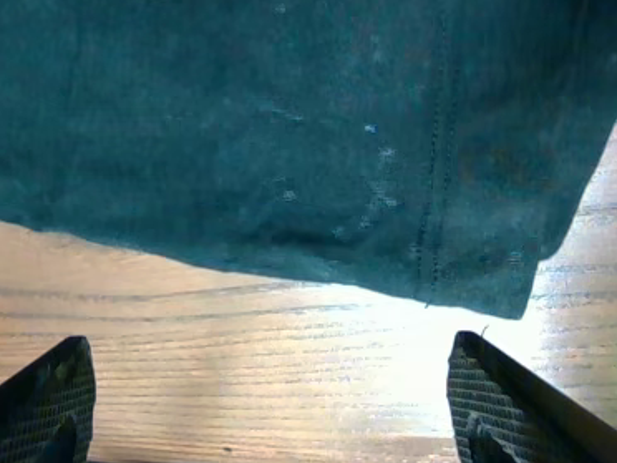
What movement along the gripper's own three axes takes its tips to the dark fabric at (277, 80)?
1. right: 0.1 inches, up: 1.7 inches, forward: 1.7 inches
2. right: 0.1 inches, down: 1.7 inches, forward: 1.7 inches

1

